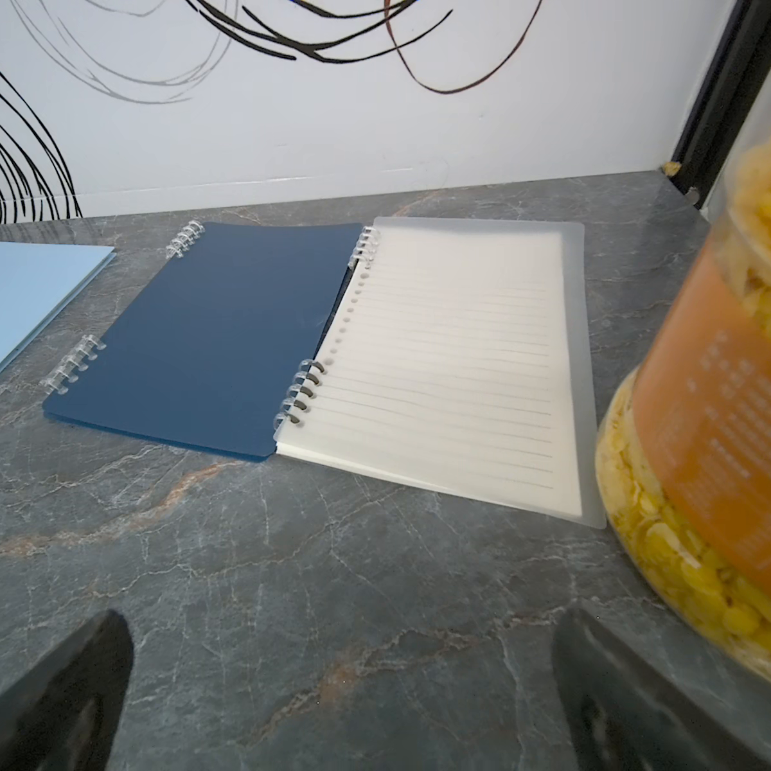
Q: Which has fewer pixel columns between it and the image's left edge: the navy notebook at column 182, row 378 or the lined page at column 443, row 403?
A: the navy notebook
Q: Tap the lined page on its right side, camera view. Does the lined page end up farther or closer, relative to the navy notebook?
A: closer
